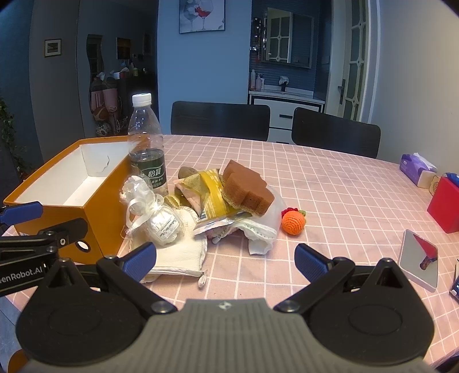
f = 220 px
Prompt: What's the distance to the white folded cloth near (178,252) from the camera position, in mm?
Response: The distance from the camera to the white folded cloth near (178,252) is 297 millimeters.

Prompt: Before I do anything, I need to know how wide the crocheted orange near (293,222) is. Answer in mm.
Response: The span of the crocheted orange near (293,222) from edge to edge is 41 millimeters.

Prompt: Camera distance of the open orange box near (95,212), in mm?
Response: Along the camera's viewing axis, the open orange box near (95,212) is 250 millimeters out.

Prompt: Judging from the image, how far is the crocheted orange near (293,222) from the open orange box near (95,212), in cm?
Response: The estimated distance from the open orange box near (95,212) to the crocheted orange near (293,222) is 30.5 centimeters.

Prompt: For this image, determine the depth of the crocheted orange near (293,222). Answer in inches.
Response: The distance between the lens and the crocheted orange near (293,222) is 13.7 inches.

